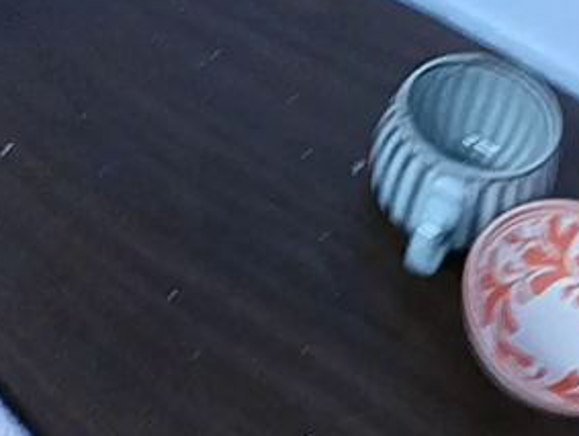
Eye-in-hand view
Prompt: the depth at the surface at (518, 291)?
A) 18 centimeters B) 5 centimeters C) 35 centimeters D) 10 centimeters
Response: C

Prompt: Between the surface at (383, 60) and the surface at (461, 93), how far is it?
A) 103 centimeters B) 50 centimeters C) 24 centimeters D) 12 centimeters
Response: D

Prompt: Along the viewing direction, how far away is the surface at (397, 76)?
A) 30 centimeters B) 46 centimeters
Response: B

